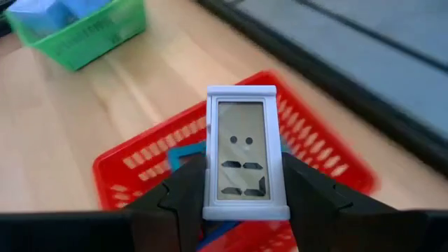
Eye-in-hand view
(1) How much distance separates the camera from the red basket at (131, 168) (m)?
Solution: 0.177 m
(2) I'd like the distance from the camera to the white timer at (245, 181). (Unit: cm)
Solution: 9.7 cm
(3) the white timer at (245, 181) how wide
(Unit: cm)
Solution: 3.3 cm
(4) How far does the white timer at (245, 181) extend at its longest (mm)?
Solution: 61 mm
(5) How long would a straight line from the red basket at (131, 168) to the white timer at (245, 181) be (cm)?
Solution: 11.5 cm
